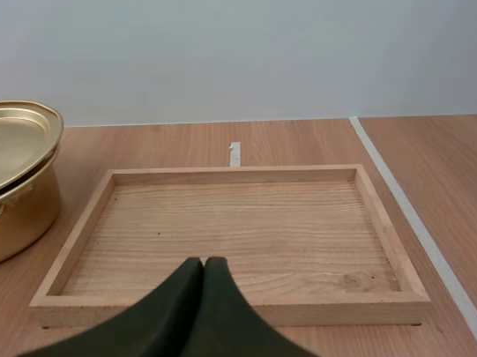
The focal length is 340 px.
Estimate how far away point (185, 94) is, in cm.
45.8
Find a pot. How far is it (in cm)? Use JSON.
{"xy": [9, 138], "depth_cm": 30.3}
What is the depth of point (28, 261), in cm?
28.5
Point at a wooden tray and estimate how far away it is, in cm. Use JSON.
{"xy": [305, 234], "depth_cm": 29.0}
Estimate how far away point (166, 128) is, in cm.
47.3
